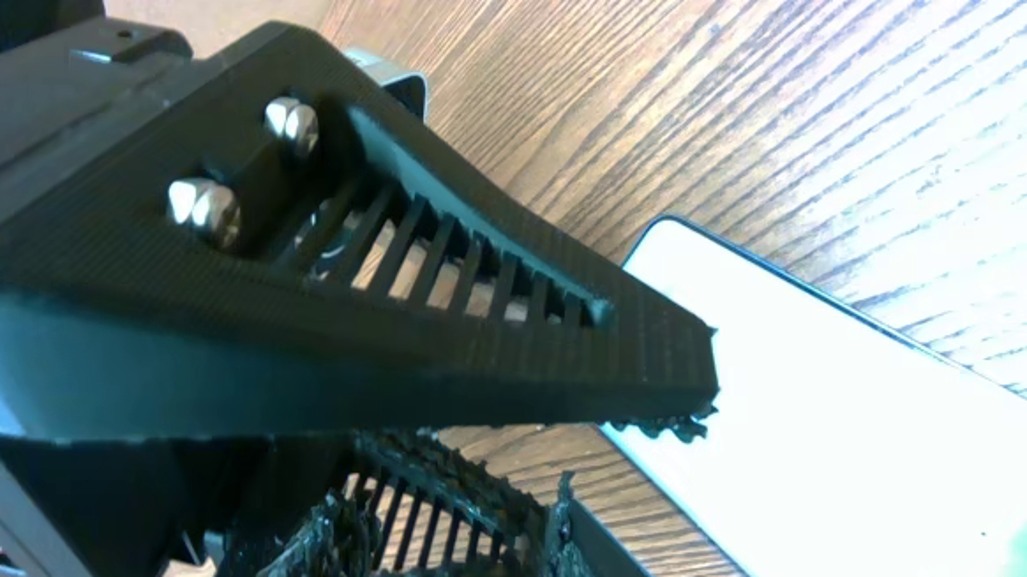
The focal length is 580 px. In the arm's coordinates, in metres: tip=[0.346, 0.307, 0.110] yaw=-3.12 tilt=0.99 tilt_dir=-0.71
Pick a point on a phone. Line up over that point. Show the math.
Phone: at (851, 484)
Going straight down, the gripper lands at: (757, 474)
Offset right in the picture ≈ 0.025 m
Offset up in the picture ≈ -0.002 m
Picture right, in the arm's axes = (cos(yaw), sin(yaw)) = (cos(-3.12), sin(-3.12)) = (-1.000, -0.022)
Picture up, in the arm's axes = (-sin(yaw), cos(yaw)) = (0.022, -1.000)
Move = offset right · picture right + offset up · picture up = 0.025 · (-1.000, -0.022) + (-0.002) · (0.022, -1.000) = (-0.025, 0.001) m
Goal = tip + move = (0.346, 0.307) + (-0.025, 0.001) = (0.321, 0.308) m
Length of the move = √((-0.025)² + 0.001²) = 0.025 m
Lined up before the move (within 0.02 m)? 0.025 ≥ 0.02, so no
